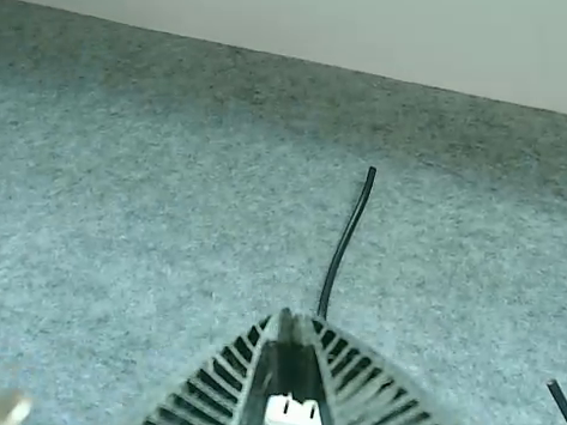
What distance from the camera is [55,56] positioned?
1.559 feet

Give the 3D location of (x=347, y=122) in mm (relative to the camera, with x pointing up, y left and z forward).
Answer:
(68, -48, 406)

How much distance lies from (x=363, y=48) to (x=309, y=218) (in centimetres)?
17.3

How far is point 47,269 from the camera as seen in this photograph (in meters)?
0.32

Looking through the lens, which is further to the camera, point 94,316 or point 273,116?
point 273,116

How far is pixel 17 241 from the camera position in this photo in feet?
1.09

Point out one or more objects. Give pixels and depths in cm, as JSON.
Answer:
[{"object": "white corded connector", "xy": [293, 419], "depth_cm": 23.8}]

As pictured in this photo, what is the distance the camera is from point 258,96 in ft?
1.41

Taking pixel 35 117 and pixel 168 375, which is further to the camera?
pixel 35 117

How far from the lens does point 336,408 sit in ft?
0.30

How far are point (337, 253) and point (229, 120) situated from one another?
0.496 ft

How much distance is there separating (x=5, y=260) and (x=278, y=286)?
0.16 meters

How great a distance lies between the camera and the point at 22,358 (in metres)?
0.28

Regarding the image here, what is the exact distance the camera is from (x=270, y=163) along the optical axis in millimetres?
376

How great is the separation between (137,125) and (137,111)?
1.6 centimetres

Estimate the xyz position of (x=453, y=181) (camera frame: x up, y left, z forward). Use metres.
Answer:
(0.021, -0.115, 0.359)

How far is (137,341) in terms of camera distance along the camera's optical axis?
28.4cm

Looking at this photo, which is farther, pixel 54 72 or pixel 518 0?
pixel 54 72
